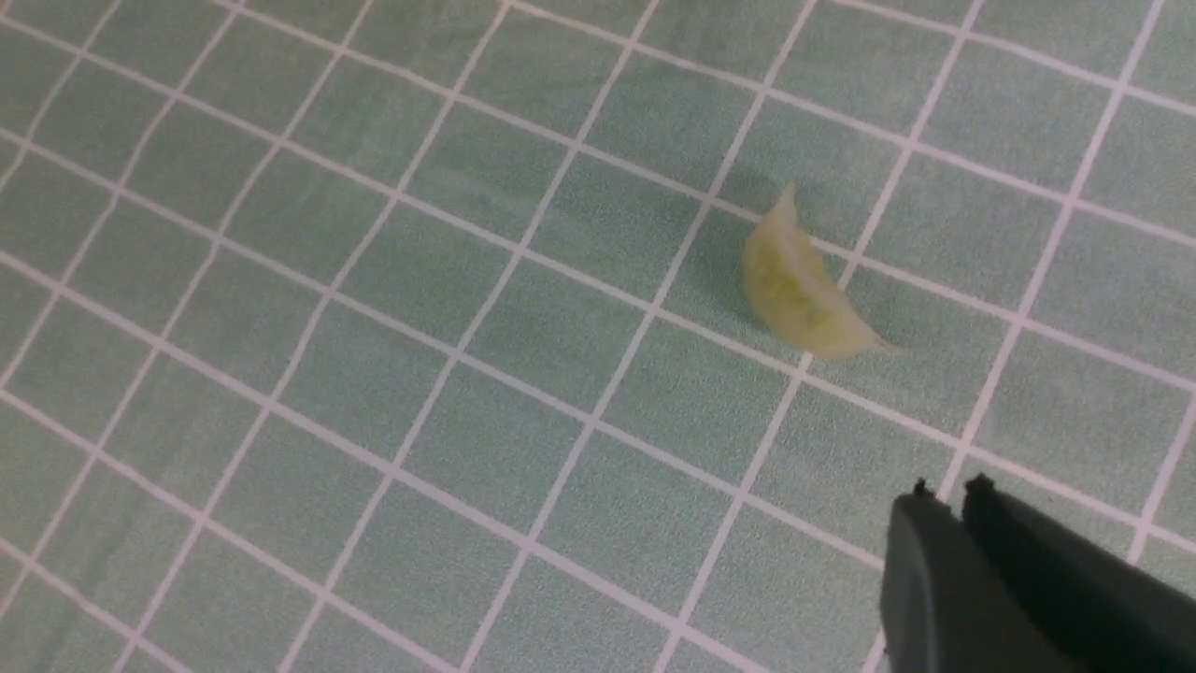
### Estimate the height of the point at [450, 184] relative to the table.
Its height is 0 millimetres.

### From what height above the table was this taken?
The camera is at 248 millimetres.

